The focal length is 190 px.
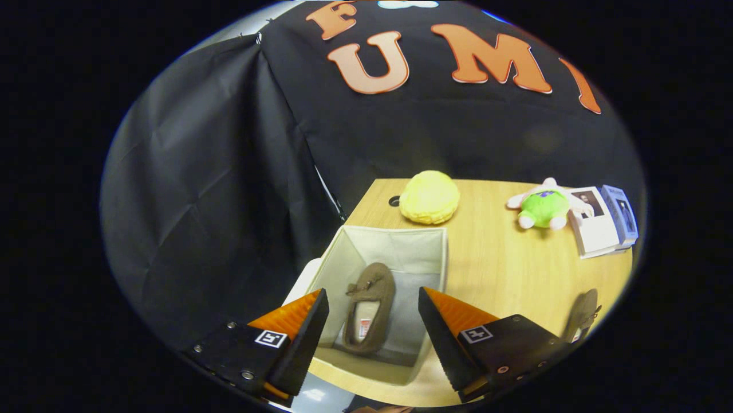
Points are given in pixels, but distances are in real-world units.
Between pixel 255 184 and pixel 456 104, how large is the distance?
829mm

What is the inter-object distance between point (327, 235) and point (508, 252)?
0.844 m

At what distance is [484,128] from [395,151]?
1.213 ft

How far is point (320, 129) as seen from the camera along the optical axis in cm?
78.6

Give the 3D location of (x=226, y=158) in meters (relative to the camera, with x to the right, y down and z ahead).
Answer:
(-0.559, -0.244, 0.533)

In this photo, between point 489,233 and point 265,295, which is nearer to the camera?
point 489,233

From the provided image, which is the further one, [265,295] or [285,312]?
[265,295]

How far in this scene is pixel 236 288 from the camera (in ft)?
1.895

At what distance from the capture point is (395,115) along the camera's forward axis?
606mm

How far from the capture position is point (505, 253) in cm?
35.0

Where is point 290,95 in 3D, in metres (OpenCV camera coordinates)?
(-0.396, -0.658, 0.671)

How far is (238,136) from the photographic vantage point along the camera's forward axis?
1.814ft

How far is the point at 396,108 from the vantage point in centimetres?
58.1

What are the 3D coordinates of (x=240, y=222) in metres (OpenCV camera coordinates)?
(-0.518, 0.038, 0.615)

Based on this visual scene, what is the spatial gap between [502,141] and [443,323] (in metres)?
0.670

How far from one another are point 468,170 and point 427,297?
66.1cm

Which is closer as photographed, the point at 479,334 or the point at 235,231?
the point at 479,334

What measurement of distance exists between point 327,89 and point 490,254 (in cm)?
87.4

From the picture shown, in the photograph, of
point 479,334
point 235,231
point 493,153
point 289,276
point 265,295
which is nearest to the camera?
point 479,334

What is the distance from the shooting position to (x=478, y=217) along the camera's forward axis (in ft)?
1.492

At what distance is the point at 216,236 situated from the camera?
0.527 m

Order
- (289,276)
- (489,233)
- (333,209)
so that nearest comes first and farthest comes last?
1. (489,233)
2. (289,276)
3. (333,209)

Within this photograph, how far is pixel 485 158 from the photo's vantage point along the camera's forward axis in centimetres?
56.4
